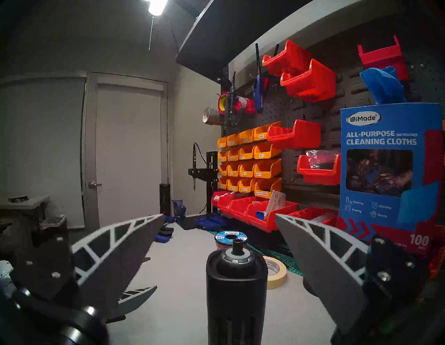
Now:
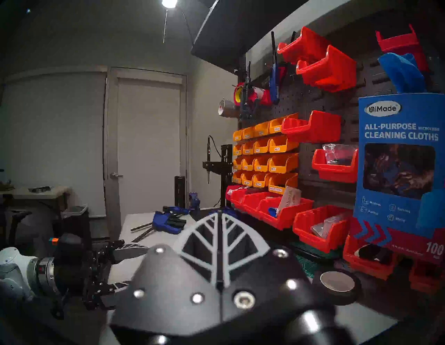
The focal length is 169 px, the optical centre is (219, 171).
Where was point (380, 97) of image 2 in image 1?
[360, 108]
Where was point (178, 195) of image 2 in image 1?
[164, 203]
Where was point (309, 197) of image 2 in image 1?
[293, 200]
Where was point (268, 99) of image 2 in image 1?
[253, 108]
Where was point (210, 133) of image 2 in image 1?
[194, 140]
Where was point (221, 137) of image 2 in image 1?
[203, 144]
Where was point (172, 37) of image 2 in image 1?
[153, 44]
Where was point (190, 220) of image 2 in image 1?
[177, 228]
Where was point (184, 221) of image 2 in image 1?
[171, 229]
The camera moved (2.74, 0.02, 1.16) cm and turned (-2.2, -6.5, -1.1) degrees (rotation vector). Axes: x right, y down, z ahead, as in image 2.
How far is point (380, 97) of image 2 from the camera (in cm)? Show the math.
Match in image 1: (360, 108)
Lens distortion: too large to triangulate
Depth by eye ≈ 20.4 cm
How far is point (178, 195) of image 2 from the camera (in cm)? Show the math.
Match in image 1: (164, 203)
Lens distortion: small
With the camera's turn undone = (164, 203) rotated by (2.2, 6.5, 1.1) degrees = (184, 195)
Shift in x = 184 − 178 = 6 px, too small to triangulate
Depth by eye ≈ 91.0 cm
